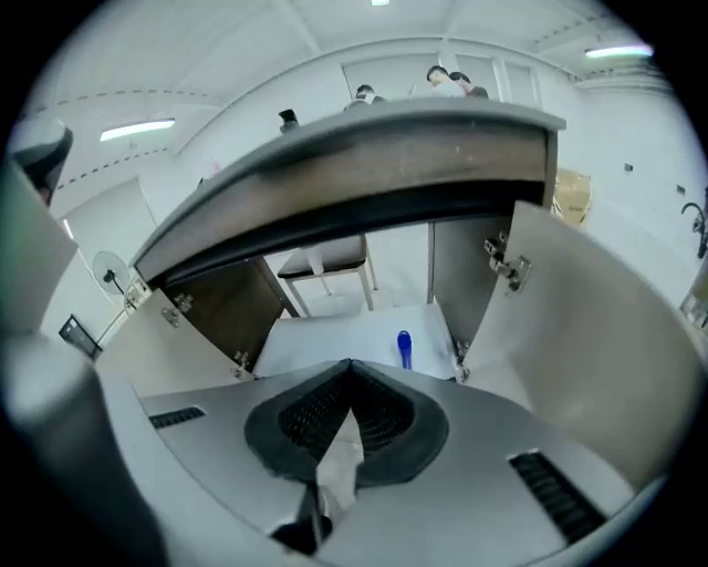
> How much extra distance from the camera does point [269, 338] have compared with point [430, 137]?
Roughly 547 millimeters
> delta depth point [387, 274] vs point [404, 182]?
Roughly 1104 millimeters
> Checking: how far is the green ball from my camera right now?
No green ball in this image
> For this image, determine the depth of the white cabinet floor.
Roughly 602 millimeters
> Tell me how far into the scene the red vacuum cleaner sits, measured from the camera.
Not found
